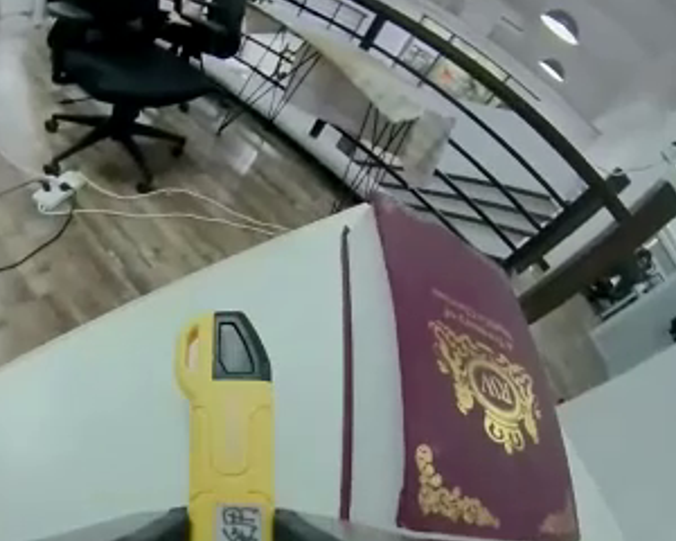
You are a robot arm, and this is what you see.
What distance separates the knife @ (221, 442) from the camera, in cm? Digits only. 9.2
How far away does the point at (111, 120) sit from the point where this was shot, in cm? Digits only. 124.8
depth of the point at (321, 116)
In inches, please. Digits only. 87.1
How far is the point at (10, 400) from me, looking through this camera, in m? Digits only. 0.085
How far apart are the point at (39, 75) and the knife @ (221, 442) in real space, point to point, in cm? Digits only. 259.8
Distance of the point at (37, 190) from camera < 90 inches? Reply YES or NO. YES
